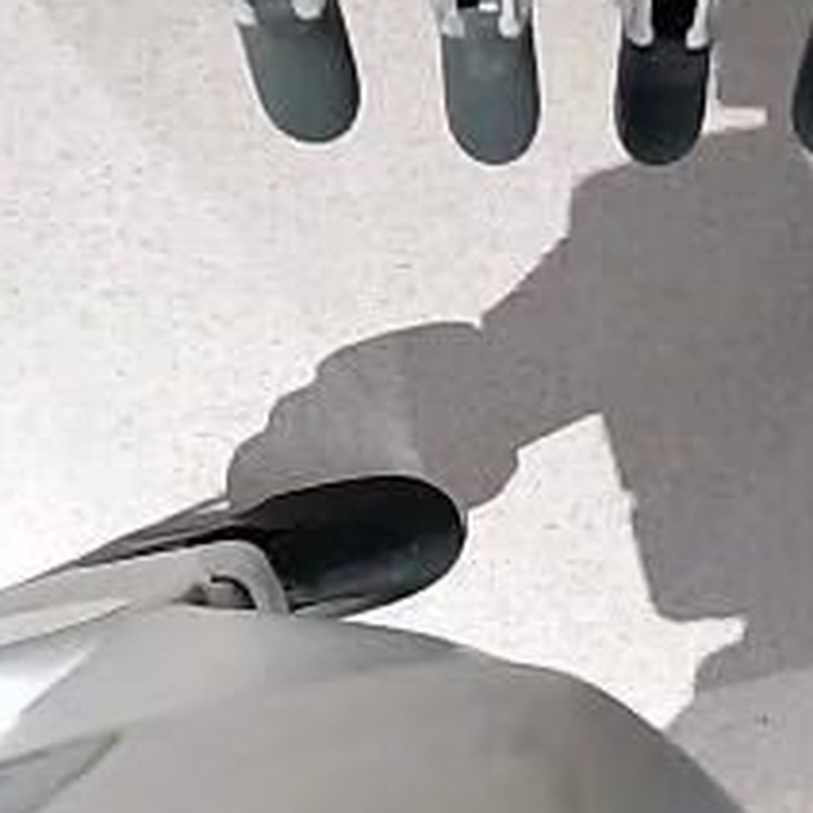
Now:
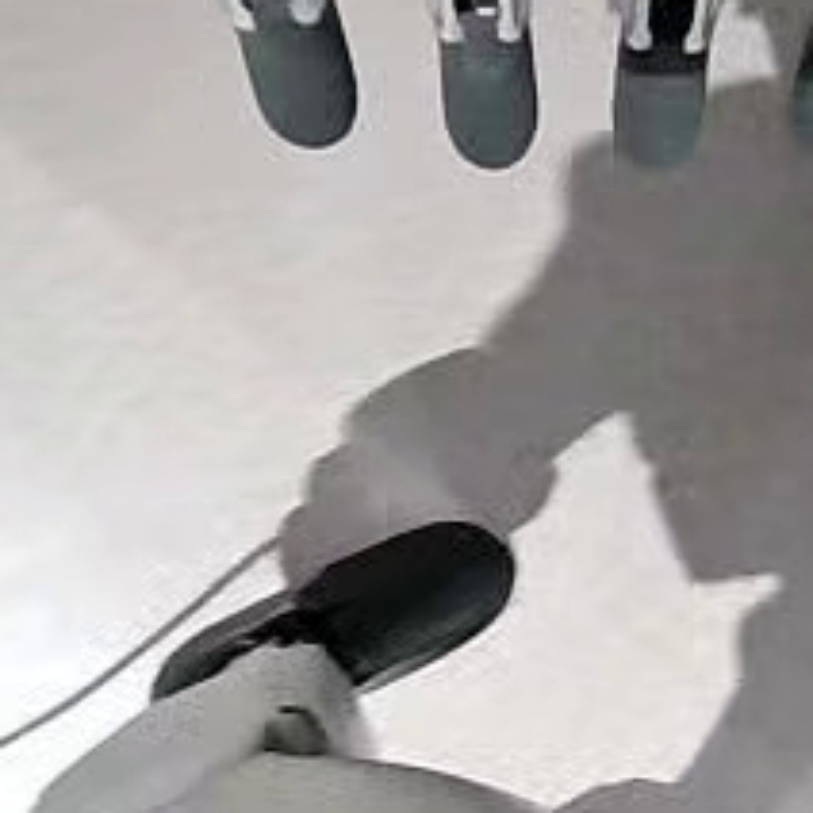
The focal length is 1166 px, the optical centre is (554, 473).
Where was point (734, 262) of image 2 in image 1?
[735, 277]
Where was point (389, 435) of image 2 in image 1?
[365, 382]
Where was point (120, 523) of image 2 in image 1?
[78, 410]
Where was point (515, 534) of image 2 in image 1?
[474, 510]
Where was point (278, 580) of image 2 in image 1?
[222, 499]
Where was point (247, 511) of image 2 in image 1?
[207, 425]
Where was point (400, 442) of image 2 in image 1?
[376, 392]
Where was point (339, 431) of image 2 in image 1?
[315, 369]
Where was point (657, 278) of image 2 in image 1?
[657, 277]
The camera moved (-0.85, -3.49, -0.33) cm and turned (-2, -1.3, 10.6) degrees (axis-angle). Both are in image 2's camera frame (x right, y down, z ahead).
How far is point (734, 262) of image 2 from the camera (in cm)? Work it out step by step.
Match in image 1: (735, 277)
Lens distortion: small
Corrected for the turn = (735, 277) rotated by (2, 1.3, -10.6) degrees = (720, 202)
Shift in y = 202 - 262 = -60 px
Pixels from centre = 202 - 473 = -271 px
Depth = (focal length * move down - pixels from centre * move ahead) / shift = (1166 * (-3.49) - (-271) * (-0.33)) / (-60) = (-4069.34 - 89.43) / (-60) = -4158.77 / (-60) = 69.3 cm
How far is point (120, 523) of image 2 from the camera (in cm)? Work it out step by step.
Match in image 1: (78, 410)
Lens distortion: small
Corrected for the turn = (78, 410) rotated by (2, 1.3, -10.6) degrees = (101, 456)
Shift in y = 456 - 523 = -67 px
Pixels from centre = 456 - 473 = -17 px
Depth = (focal length * move down - pixels from centre * move ahead) / shift = (1166 * (-3.49) - (-17) * (-0.33)) / (-67) = (-4069.34 - 5.61) / (-67) = -4074.95 / (-67) = 60.8 cm
